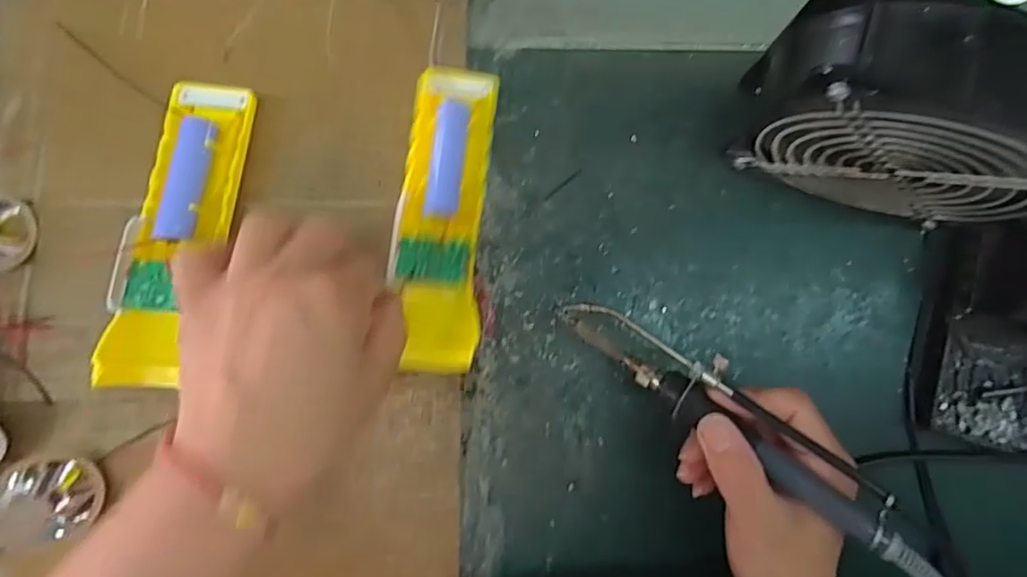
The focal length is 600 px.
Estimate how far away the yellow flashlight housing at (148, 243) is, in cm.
31.4
